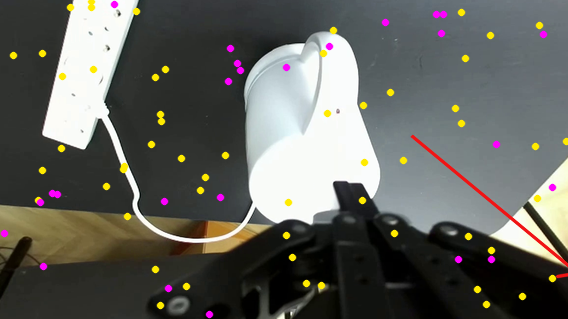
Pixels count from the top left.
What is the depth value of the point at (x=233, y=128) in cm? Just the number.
49.8

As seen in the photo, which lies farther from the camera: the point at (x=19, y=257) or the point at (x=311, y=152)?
point at (x=19, y=257)

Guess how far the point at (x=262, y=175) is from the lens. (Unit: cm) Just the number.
32.3

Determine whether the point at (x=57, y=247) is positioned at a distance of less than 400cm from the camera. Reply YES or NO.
YES

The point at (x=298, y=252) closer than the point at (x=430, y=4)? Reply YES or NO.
YES

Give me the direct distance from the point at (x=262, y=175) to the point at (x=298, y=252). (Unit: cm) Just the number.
21.1

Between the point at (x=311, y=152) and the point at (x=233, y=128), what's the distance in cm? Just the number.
22.0

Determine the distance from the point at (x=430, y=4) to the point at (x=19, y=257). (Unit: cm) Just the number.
206.5

